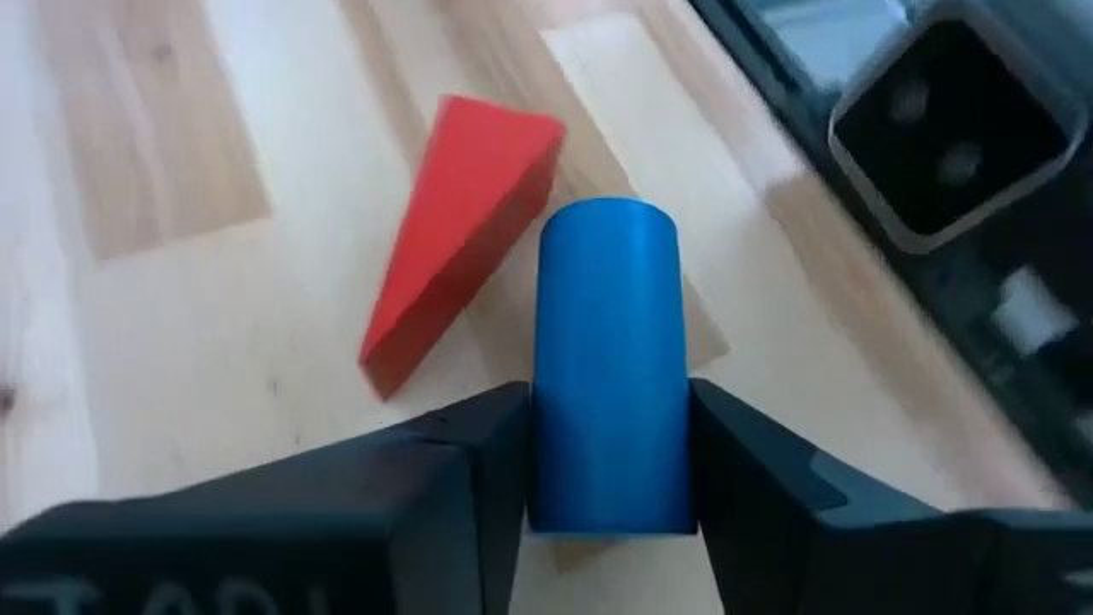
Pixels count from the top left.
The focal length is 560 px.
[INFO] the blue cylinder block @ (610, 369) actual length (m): 0.060
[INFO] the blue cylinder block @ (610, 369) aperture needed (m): 0.027
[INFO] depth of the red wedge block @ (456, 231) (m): 0.104
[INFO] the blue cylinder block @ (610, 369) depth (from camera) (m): 0.093
